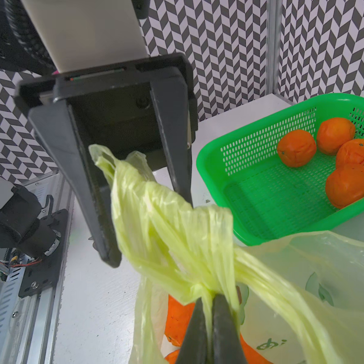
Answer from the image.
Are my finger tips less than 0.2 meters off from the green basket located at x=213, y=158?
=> no
